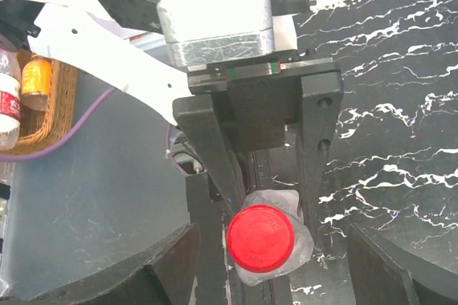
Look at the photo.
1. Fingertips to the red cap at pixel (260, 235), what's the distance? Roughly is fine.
Looks like 1 centimetre.
